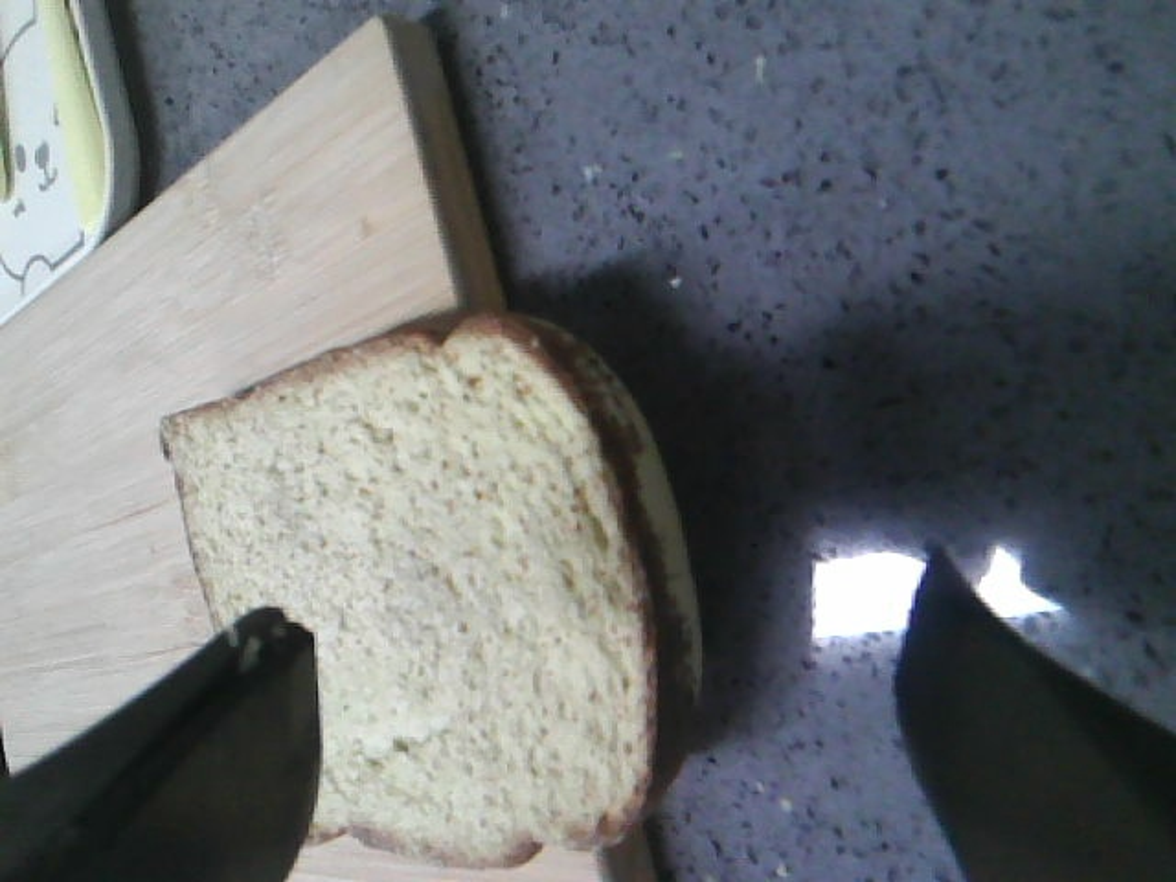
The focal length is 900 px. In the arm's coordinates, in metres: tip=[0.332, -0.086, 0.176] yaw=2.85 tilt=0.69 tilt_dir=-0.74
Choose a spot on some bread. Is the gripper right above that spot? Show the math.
Bread: pixel (447, 500)
Spot straight below the gripper: (821, 561)
Offset right in the picture: about -0.064 m
Offset up in the picture: about 0.012 m
Picture right, in the arm's axes = (cos(yaw), sin(yaw)) = (cos(2.85), sin(2.85)) = (-0.958, 0.287)
Picture up, in the arm's axes = (-sin(yaw), cos(yaw)) = (-0.287, -0.958)
Move = offset right * picture right + offset up * picture up = -0.064 * (-0.958, 0.287) + 0.012 * (-0.287, -0.958) = (0.058, -0.030) m
Target = tip + move = (0.332, -0.086) + (0.058, -0.030) = (0.390, -0.116) m
Length of the move = sqrt(0.058^2 + (-0.030)^2) = 0.065 m
Lined up (within 0.02 m)? 0.065 >= 0.02, so no
